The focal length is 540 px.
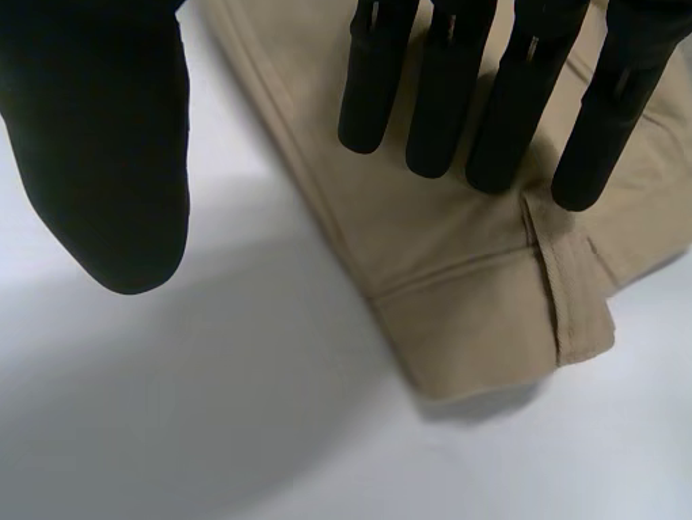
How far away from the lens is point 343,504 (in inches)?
5.81

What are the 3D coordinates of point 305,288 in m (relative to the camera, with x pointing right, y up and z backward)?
(-0.013, -0.010, -0.180)

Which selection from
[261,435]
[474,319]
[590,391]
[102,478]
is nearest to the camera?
[102,478]

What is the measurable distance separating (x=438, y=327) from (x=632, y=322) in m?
0.17

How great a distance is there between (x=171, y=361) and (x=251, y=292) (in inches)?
1.39

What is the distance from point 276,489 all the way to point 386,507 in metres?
0.03

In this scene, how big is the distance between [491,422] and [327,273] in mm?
82

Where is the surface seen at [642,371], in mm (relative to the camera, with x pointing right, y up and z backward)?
(154, -58, -267)

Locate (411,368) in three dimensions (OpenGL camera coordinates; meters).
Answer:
(0.023, -0.038, -0.185)

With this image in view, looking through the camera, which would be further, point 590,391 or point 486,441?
point 590,391

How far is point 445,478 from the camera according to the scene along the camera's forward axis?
0.17 m

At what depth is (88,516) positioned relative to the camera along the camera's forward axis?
118 mm

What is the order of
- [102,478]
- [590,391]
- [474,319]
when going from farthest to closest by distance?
1. [590,391]
2. [474,319]
3. [102,478]

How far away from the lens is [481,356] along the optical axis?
0.18m

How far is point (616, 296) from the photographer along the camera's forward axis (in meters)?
0.30

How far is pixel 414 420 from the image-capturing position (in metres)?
0.18

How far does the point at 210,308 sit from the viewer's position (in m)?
0.16

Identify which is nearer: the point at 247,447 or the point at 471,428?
the point at 247,447

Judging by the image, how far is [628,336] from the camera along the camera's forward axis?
27.9 cm

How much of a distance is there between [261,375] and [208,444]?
0.03m

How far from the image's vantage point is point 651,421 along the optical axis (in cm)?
24.7

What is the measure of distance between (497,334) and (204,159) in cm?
11.8
